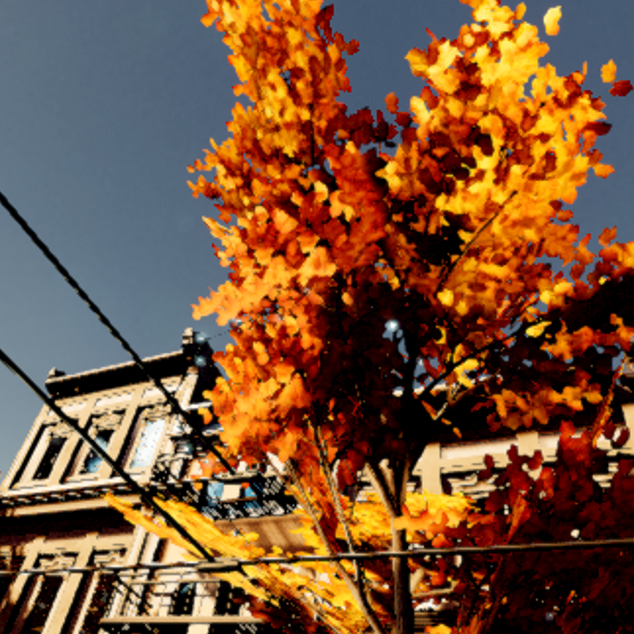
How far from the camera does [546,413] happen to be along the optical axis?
244 inches

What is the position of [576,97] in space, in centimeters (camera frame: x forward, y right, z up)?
(534, 209, 179)

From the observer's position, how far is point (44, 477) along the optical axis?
50.9ft

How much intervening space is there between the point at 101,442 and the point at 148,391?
5.71ft

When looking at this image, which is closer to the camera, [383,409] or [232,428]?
[232,428]

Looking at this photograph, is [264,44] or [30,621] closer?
[264,44]

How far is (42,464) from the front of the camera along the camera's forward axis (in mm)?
15940

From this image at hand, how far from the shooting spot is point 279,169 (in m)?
6.37

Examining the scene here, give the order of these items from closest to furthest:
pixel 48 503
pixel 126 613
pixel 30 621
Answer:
pixel 126 613 → pixel 30 621 → pixel 48 503

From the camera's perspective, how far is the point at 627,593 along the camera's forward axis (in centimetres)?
521

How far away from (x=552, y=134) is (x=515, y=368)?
6.85 feet

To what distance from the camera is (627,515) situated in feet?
15.5

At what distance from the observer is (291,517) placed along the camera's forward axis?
11.8m

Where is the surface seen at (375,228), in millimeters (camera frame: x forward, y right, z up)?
(5330, 476, 744)

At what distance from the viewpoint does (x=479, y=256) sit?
6.31 metres

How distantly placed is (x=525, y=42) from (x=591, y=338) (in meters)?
2.75

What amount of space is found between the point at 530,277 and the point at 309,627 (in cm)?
421

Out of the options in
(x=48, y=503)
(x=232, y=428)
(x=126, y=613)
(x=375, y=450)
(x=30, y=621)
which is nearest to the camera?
(x=232, y=428)

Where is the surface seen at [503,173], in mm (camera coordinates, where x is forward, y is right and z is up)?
(5581, 1584, 1238)

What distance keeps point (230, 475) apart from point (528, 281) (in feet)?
12.5

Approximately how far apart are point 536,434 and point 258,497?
4.98m

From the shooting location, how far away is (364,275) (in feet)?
17.9
